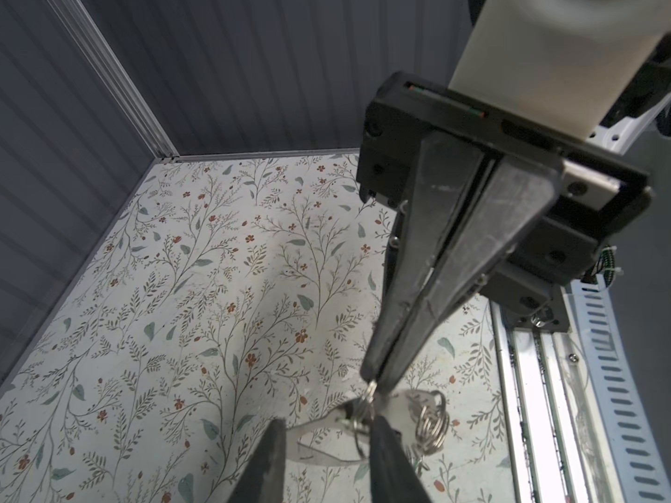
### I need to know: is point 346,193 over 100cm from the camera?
No

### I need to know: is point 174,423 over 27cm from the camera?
Yes

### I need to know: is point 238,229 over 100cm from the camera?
No

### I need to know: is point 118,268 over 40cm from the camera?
Yes

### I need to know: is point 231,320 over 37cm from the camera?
Yes

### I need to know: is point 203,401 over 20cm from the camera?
Yes

